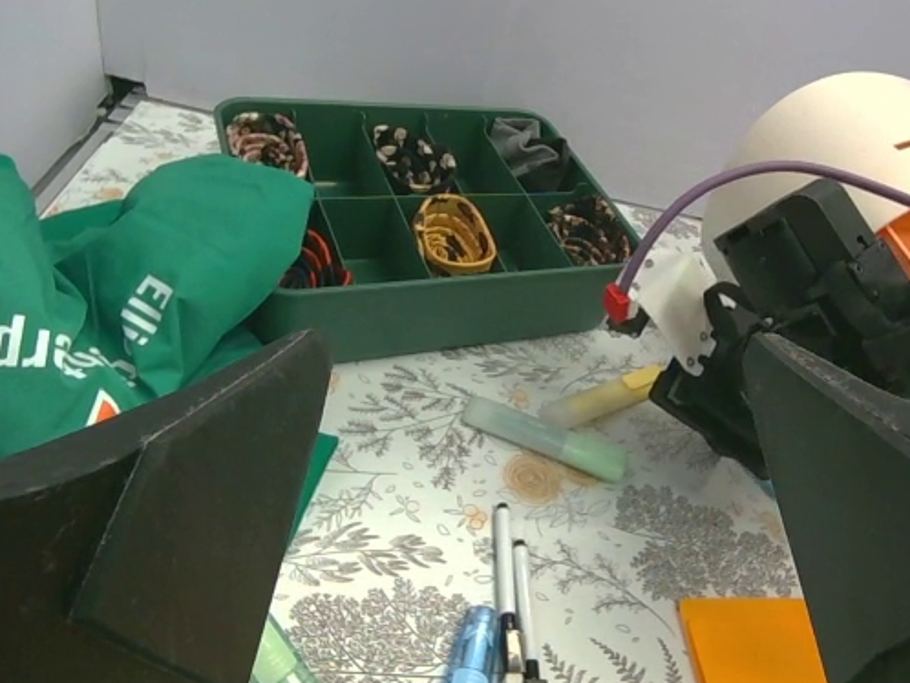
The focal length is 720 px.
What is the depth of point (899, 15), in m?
0.709
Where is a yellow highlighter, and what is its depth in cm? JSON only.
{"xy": [627, 389], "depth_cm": 55.5}
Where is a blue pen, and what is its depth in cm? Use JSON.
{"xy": [474, 654], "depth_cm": 37.5}
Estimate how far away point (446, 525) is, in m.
0.442
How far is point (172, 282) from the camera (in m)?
0.398
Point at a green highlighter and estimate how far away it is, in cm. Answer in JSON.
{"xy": [591, 453], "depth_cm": 49.3}
